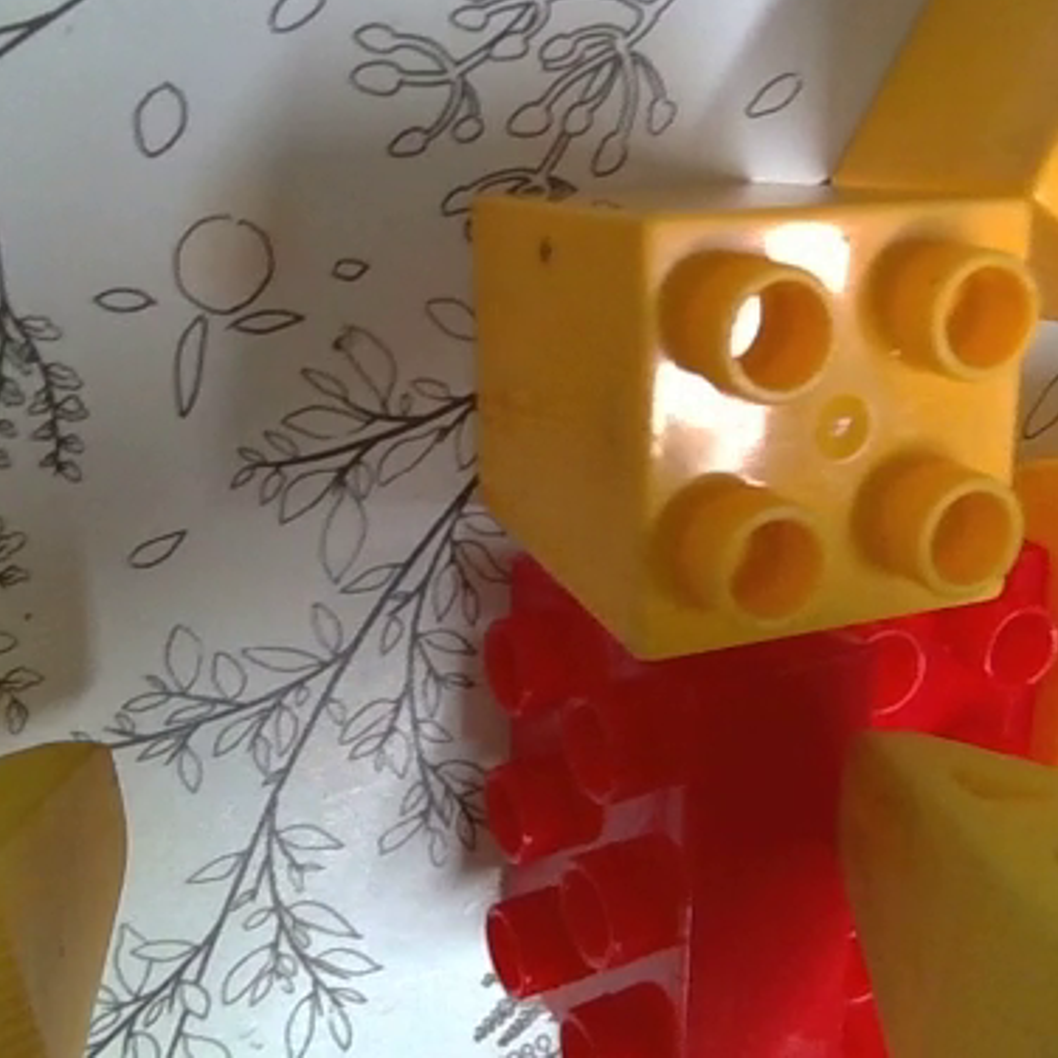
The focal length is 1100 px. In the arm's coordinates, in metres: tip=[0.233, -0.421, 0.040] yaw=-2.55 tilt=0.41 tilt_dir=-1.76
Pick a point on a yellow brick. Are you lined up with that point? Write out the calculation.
Yellow brick: at (792, 479)
Spot straight below the gripper: (415, 679)
Gap right in the picture ≈ 0.019 m
Gap up in the picture ≈ 0.030 m
Picture right, in the arm's axes = (cos(yaw), sin(yaw)) = (cos(-2.55), sin(-2.55)) = (-0.830, -0.558)
Picture up, in the arm's axes = (-sin(yaw), cos(yaw)) = (0.558, -0.830)
Move = gap right × picture right + gap up × picture up = 0.019 × (-0.830, -0.558) + 0.030 × (0.558, -0.830) = (0.001, -0.036) m
Goal = tip + move = (0.233, -0.421) + (0.001, -0.036) = (0.234, -0.457) m
Length of the move = √(0.001² + (-0.036)²) = 0.036 m
Lined up (within 0.02 m)? 0.036 ≥ 0.02, so no
